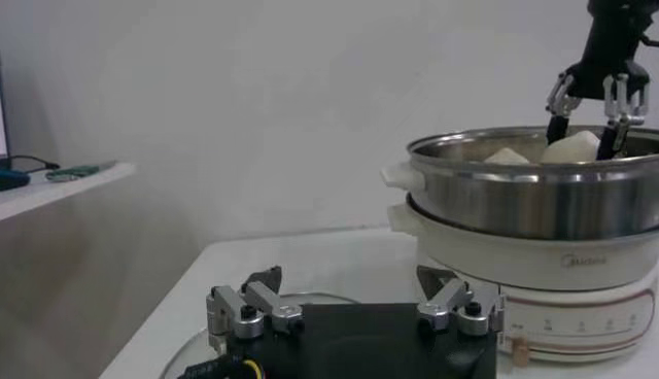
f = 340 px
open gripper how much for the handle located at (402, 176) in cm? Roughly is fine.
About 5cm
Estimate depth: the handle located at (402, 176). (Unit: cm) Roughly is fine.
About 41cm
